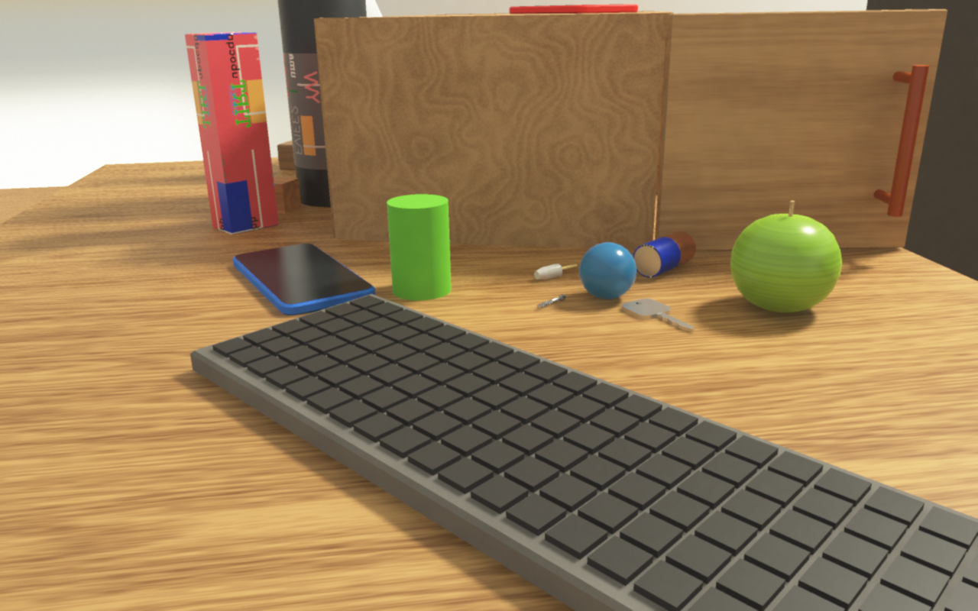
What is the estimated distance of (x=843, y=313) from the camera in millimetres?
516

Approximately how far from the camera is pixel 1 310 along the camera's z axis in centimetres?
54.5

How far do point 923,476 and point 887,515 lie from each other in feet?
0.22

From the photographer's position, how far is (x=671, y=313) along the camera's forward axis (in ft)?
1.71

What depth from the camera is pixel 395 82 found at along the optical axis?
64.3 cm

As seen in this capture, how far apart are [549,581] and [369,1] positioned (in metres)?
0.80

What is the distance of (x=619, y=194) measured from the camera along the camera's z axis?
64.4 cm

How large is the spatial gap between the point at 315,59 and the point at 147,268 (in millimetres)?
274

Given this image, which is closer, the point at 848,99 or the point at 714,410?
the point at 714,410

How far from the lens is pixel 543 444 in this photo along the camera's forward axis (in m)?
0.34

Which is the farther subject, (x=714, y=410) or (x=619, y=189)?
(x=619, y=189)

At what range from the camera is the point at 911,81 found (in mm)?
569

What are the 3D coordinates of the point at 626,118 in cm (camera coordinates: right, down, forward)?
(11.1, -15.0, 62.2)

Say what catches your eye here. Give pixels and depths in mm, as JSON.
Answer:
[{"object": "box", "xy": [233, 130], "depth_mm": 698}, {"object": "plug", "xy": [552, 271], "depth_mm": 586}]

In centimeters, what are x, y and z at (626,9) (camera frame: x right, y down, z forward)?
(14.2, -30.5, 79.9)

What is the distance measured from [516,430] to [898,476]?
0.547 ft

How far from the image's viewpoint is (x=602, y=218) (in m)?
0.65

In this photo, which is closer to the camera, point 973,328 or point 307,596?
point 307,596
